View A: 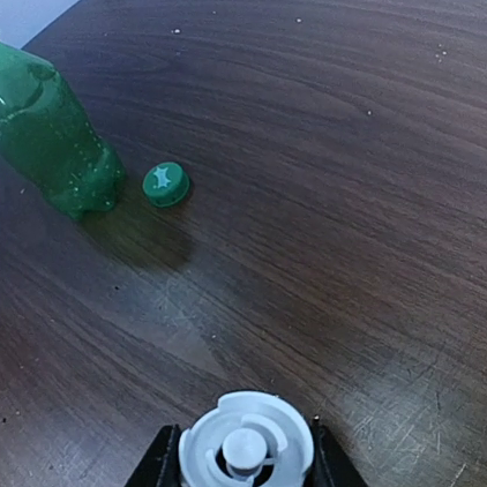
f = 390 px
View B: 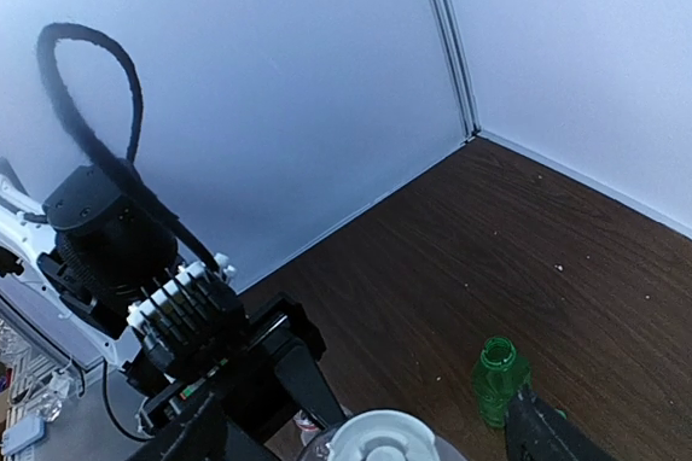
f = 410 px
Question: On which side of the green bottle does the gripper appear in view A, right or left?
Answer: right

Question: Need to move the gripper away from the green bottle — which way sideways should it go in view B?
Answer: left

